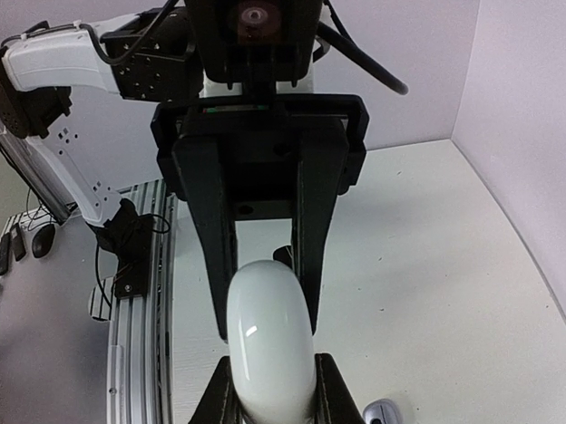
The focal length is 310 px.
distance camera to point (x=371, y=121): 678 mm
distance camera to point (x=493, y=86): 528 mm
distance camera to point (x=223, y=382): 77 mm
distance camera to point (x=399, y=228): 581 mm
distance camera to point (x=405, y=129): 707 mm
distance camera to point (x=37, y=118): 296 mm
